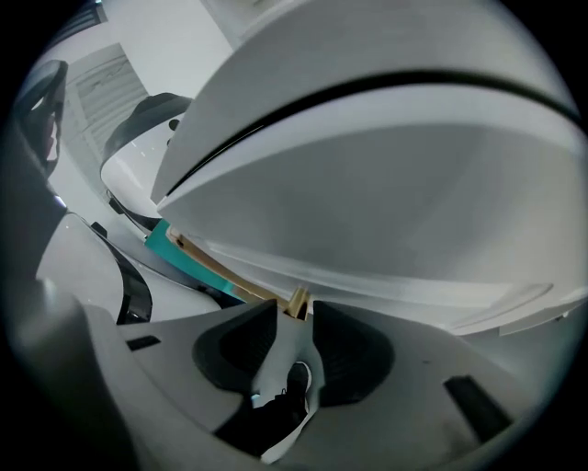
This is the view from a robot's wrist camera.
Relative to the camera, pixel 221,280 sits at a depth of 0.458 m.
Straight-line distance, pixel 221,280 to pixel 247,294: 0.120 m.
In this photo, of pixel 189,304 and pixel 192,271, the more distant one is pixel 189,304.
